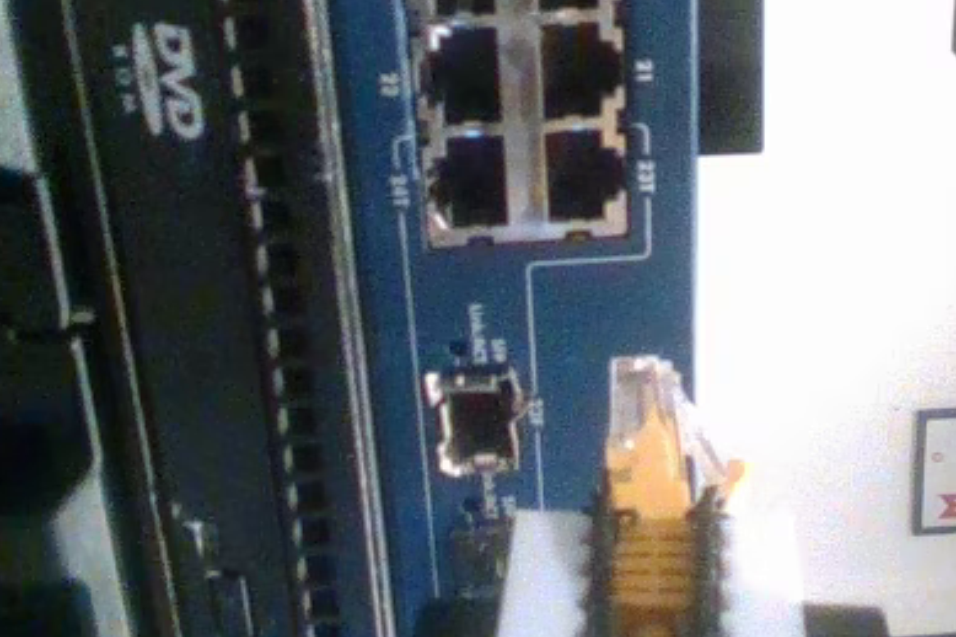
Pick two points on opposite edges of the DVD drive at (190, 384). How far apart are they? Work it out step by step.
Actual span ≈ 1.5 cm
Endpoints: (137, 394), (263, 372)
Apparent span = sqrt((263 - 137)^2 + (394 - 372)^2) = 128 px
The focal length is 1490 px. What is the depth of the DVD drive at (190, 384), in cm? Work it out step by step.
Depth = focal length * actual span / apparent span = 1490 * 1.5 / 128 = 17.5 cm
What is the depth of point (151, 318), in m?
0.180
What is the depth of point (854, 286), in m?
3.193
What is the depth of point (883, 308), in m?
3.232
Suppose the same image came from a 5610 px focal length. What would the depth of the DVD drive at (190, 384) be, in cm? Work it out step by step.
Depth = focal length * actual span / apparent span = 5610 * 1.5 / 128 = 65.7 cm
